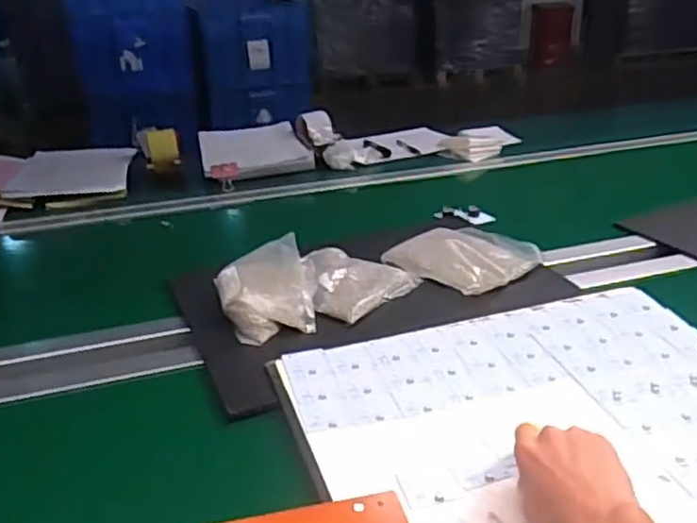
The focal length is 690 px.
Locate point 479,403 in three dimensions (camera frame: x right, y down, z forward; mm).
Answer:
(131, 142, 687)

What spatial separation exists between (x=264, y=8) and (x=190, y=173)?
1.230m

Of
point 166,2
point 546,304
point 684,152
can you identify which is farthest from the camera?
point 166,2

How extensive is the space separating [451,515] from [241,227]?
2.820ft

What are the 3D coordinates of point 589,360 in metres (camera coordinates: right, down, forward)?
(0.262, 0.107, 0.743)

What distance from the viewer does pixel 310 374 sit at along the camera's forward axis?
2.412ft

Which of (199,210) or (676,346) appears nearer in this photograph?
(676,346)

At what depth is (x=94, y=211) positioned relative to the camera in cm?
125.5

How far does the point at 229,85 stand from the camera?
2.459 metres

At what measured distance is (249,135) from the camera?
151.6cm

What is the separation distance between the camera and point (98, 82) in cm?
239.9

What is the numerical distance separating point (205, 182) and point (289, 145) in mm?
220

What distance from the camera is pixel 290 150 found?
4.713ft

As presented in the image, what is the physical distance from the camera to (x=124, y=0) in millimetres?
2291

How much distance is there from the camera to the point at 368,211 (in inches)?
56.36

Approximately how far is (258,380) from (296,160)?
2.444ft

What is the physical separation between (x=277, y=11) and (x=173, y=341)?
1835 millimetres

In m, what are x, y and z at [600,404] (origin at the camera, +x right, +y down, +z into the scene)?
(0.249, 0.142, 0.677)

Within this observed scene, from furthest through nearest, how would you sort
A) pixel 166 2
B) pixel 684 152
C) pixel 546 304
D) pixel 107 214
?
pixel 166 2 → pixel 684 152 → pixel 107 214 → pixel 546 304

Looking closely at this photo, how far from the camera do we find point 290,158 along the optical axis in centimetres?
140.1

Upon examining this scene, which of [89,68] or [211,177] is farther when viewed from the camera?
[89,68]

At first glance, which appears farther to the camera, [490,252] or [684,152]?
[684,152]

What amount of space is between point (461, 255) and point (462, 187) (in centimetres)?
57.1
